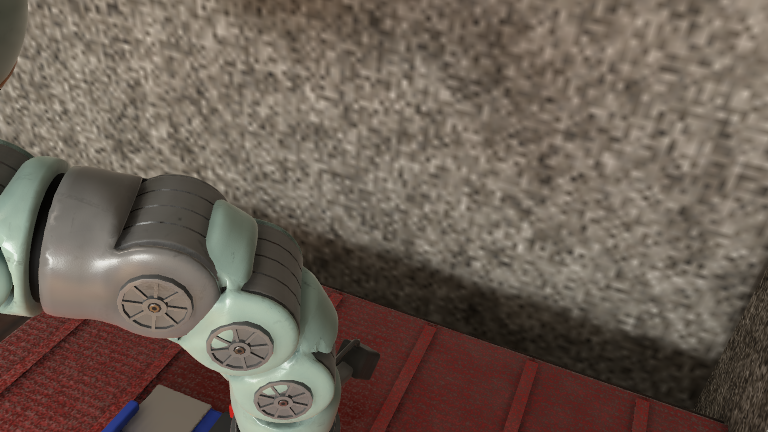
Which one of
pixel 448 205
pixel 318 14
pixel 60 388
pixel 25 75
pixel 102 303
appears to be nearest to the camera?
pixel 102 303

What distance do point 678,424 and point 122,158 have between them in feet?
4.35

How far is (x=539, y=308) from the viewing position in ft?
4.55

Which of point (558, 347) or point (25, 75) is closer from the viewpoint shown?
point (558, 347)

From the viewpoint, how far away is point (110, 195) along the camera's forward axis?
1.041 feet

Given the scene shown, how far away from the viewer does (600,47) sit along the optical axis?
3.509ft

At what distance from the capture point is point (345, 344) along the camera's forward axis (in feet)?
1.63

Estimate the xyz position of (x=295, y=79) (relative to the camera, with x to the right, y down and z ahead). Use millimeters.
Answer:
(-173, -267, 1328)

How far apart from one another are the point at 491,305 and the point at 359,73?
1.826ft

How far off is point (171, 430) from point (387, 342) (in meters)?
0.38

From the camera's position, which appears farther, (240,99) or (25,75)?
(25,75)

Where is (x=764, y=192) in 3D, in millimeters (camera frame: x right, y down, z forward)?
(610, -38, 1088)

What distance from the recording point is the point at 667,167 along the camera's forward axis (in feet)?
3.70

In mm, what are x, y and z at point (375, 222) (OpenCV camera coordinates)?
(-18, 14, 1439)

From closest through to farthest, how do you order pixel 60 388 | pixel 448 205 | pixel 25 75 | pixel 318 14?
pixel 60 388
pixel 318 14
pixel 448 205
pixel 25 75

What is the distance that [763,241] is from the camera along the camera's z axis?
1.13m

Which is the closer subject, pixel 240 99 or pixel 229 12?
pixel 229 12

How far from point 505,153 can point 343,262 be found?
19.24 inches

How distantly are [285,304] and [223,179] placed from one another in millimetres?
1260

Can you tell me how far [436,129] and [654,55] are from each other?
0.40m

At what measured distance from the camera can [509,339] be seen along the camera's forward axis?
1.46 metres

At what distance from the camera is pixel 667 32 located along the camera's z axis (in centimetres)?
102.0

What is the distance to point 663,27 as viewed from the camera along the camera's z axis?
1018 mm
